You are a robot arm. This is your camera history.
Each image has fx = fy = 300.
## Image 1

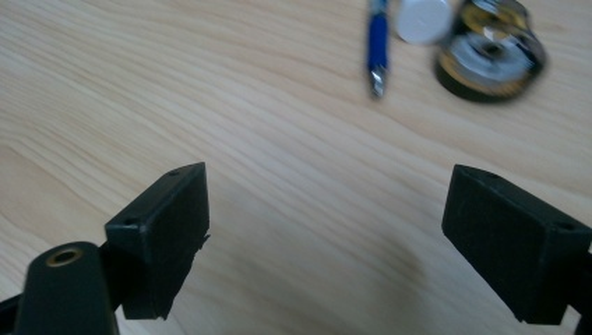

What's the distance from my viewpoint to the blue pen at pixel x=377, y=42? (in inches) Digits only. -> 6.3
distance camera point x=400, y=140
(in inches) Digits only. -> 5.4
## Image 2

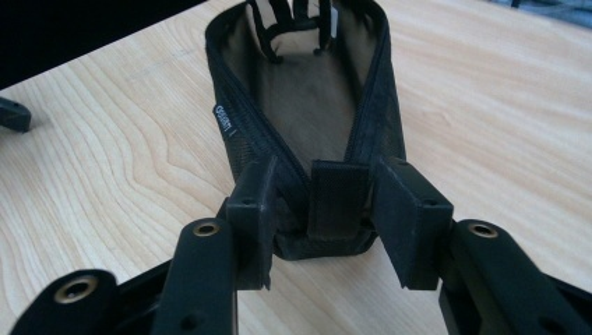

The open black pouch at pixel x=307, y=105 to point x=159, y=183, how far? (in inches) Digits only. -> 4.8
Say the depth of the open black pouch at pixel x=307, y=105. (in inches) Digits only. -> 9.4
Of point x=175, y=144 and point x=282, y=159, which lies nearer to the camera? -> point x=282, y=159
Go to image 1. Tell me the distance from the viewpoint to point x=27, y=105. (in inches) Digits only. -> 6.1
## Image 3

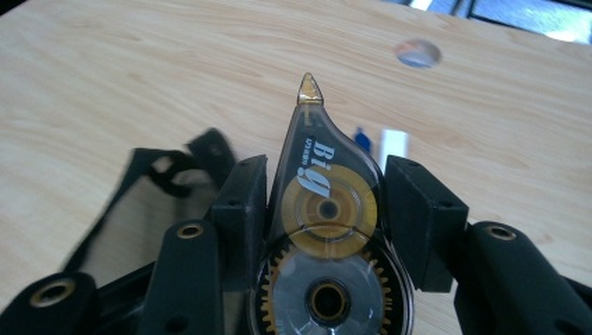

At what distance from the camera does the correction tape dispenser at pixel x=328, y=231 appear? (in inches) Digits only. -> 3.4
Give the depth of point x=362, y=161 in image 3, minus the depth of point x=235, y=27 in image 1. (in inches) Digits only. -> -3.5
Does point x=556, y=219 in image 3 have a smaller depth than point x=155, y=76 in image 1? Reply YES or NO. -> NO
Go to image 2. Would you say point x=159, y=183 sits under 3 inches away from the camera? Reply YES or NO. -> NO
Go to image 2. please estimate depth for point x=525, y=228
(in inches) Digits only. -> 6.6
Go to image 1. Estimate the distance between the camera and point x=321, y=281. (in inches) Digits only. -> 4.3
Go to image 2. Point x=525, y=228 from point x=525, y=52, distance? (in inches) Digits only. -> 7.2
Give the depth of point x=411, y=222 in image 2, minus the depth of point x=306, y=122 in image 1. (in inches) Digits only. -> -2.8
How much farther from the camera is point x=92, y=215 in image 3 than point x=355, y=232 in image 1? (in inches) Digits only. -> 5.2
